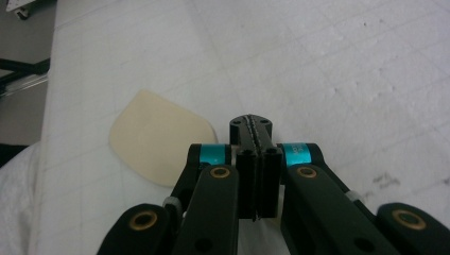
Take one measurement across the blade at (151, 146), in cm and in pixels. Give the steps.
Real span ≈ 4.3 cm
Edges: (133, 169), (184, 108)
Apparent span = √((184 - 133)² + (169 - 108)²) = 80 px
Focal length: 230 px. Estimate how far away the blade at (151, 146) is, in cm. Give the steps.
Depth = focal length · real span / apparent span = 230 · 4.3 / 80 = 12.4 cm
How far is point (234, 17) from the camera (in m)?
0.16
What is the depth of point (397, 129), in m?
0.10
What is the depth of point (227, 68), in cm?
14.1
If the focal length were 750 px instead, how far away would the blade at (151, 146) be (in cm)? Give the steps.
Depth = focal length · real span / apparent span = 750 · 4.3 / 80 = 40.3 cm
